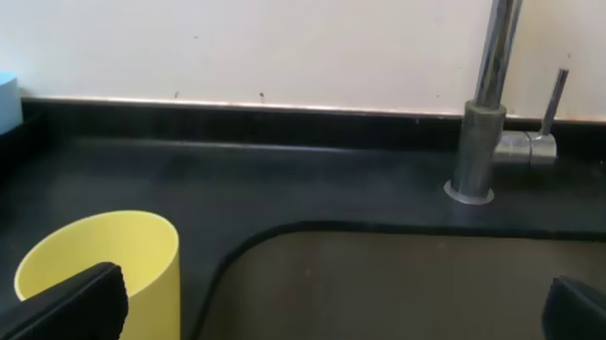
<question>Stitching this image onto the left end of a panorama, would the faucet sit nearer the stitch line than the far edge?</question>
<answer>yes</answer>
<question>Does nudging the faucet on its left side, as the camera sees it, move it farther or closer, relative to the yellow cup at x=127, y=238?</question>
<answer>farther</answer>
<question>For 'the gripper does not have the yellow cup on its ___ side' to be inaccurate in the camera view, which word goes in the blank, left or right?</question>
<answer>left</answer>
